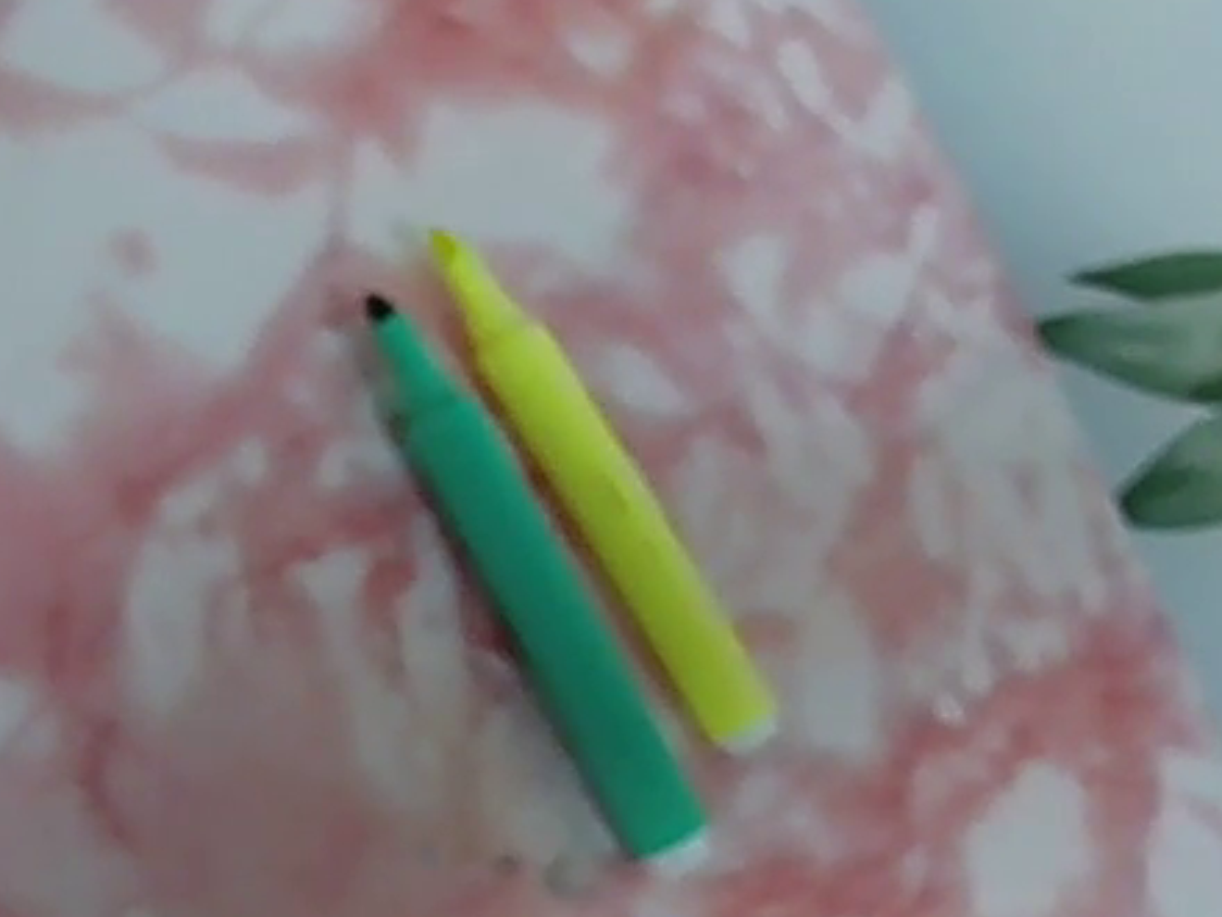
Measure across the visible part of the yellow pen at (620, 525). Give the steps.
Actual size ≈ 11.9 cm
Edge pixels: (439, 234), (755, 742)
Size in pixels = sqrt((755 - 439)^2 + (742 - 234)^2) = 598 px
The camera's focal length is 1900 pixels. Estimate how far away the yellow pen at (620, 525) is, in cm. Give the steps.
Distance from the camera = focal length * actual size / size in pixels = 1900 * 11.9 / 598 = 37.8 cm
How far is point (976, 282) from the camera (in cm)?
58.2
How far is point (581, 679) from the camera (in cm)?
34.8
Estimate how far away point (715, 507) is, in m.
0.420
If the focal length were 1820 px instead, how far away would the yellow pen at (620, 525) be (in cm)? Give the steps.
Distance from the camera = focal length * actual size / size in pixels = 1820 * 11.9 / 598 = 36.2 cm
